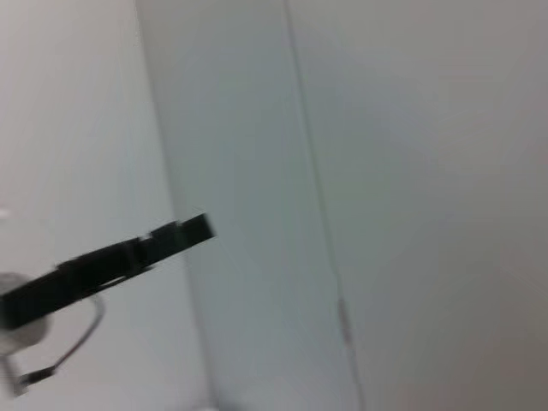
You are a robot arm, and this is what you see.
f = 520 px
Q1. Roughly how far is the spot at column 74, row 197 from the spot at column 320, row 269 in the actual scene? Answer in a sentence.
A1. My estimate is 16.9 inches.

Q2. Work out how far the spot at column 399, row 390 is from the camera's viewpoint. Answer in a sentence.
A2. Its depth is about 19.6 inches.

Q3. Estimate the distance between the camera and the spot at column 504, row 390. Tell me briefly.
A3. 16.0 inches from the camera.

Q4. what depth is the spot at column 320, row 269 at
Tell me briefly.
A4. Depth: 22.2 inches.

